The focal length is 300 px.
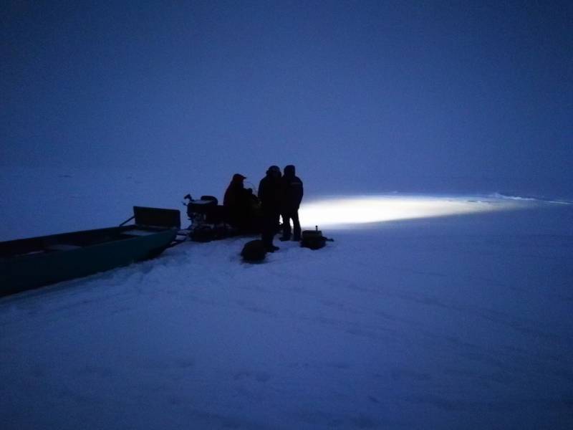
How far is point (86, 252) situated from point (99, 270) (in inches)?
17.6

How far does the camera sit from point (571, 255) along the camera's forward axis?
5.82 m

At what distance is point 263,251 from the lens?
223 inches

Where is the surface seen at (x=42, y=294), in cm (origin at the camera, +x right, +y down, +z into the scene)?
(-333, 109, 404)

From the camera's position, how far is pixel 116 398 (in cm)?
235

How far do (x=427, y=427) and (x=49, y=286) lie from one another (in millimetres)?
4981

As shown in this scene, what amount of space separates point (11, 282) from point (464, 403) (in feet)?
17.0

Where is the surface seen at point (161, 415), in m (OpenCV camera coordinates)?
(-0.93, 1.49, 2.21)

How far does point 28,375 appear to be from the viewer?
2598 millimetres

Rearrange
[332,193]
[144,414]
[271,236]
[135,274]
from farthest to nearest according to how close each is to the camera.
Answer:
[332,193] > [271,236] > [135,274] > [144,414]

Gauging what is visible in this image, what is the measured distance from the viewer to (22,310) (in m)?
3.62

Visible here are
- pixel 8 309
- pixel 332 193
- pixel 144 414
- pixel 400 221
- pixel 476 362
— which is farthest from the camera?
pixel 332 193

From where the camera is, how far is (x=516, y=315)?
357cm

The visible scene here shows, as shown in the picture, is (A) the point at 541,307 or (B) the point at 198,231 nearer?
(A) the point at 541,307

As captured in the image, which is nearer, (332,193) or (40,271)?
(40,271)

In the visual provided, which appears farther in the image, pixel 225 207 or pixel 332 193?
pixel 332 193

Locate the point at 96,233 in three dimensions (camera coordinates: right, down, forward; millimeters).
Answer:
(-3680, 353, 5723)

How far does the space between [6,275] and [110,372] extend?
7.64 ft

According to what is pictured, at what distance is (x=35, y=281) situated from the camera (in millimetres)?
4023

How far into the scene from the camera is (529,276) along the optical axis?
4.79m

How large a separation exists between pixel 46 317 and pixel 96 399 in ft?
5.84

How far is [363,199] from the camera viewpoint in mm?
17891

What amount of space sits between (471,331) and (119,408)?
347cm
